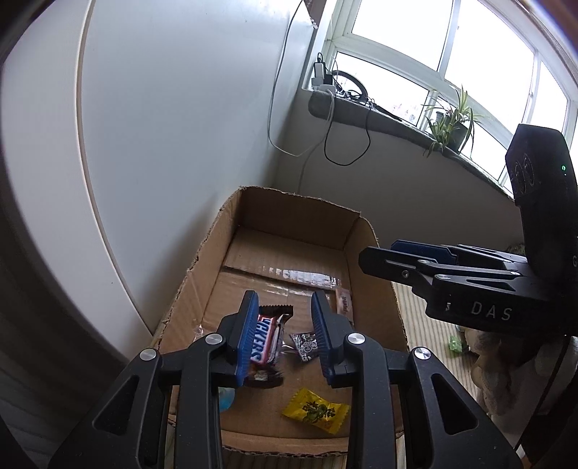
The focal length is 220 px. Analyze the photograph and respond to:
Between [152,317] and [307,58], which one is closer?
[152,317]

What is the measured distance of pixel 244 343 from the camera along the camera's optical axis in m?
0.078

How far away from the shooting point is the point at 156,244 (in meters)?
0.156

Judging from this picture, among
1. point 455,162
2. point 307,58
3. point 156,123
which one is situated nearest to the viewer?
point 156,123

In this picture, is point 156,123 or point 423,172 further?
point 423,172

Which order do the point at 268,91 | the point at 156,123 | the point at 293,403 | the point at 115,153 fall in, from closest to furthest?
the point at 115,153
the point at 156,123
the point at 293,403
the point at 268,91

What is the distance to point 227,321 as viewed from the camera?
0.093 meters

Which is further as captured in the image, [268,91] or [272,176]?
[272,176]

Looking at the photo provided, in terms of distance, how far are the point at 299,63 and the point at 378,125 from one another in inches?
11.19

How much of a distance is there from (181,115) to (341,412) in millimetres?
252

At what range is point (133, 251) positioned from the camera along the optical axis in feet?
0.414

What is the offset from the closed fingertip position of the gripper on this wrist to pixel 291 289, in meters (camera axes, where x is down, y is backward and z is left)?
(0.019, -0.105, -0.008)

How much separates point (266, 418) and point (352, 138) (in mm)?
658

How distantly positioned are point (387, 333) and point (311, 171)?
0.572 metres

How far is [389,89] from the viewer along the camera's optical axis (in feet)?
3.333

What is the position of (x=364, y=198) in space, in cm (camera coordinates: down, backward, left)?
(-13.3, -67.3, -25.7)

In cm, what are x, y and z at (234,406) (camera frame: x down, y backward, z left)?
(12.7, -13.0, 3.8)

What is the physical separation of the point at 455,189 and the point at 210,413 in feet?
2.725

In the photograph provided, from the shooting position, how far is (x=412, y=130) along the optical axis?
20.36 inches

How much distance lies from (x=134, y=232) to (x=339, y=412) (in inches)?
7.76

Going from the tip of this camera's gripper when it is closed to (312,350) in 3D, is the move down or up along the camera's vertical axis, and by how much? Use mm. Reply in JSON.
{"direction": "down", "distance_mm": 61}

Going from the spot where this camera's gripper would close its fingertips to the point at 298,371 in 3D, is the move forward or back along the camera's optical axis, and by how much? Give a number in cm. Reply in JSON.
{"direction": "forward", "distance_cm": 3.5}

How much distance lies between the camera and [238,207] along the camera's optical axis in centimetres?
26.8

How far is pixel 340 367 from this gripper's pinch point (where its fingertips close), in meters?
0.067

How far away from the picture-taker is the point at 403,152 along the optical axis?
562 millimetres

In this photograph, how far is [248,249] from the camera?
0.867 feet

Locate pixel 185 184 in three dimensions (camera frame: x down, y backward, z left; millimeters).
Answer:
(-49, -176, 86)
